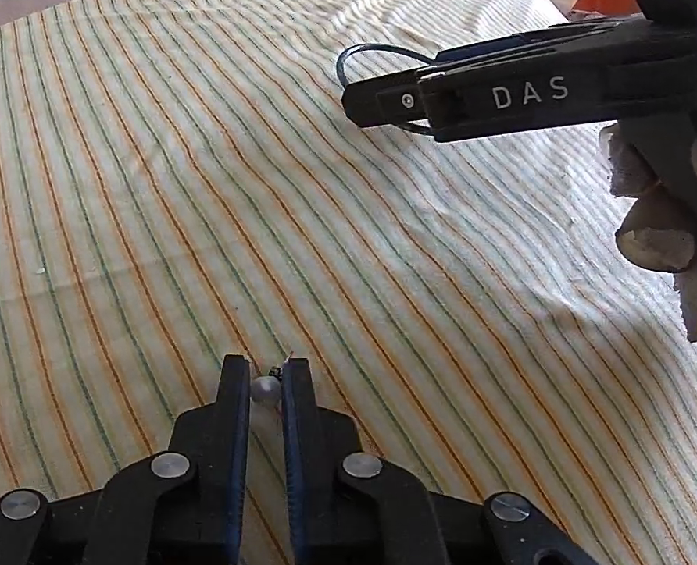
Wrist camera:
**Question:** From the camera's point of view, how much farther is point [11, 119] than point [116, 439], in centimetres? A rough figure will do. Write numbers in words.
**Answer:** Six centimetres

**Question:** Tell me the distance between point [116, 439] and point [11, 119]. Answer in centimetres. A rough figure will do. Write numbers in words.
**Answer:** Sixteen centimetres

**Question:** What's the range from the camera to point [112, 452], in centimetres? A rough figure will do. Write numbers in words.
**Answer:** Eleven centimetres

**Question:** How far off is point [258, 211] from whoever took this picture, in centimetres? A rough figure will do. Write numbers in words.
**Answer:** Seventeen centimetres

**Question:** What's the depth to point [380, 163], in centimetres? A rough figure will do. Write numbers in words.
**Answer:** Twenty centimetres

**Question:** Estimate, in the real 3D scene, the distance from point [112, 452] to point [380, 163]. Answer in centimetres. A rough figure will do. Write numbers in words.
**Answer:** Fifteen centimetres

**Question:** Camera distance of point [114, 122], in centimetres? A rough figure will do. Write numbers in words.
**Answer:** Eighteen centimetres

